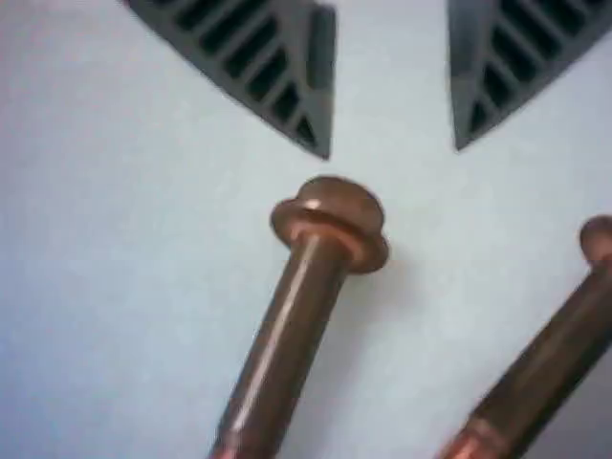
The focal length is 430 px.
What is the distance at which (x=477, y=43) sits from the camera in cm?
7.6

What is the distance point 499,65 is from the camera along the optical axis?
0.08 m

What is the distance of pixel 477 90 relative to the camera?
0.08 meters

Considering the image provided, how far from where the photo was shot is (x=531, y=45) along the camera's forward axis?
7.6 centimetres

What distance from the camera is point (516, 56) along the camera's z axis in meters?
0.08

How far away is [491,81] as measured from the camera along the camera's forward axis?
83 mm

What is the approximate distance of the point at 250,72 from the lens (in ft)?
0.26

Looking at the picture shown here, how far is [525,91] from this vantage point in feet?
0.26
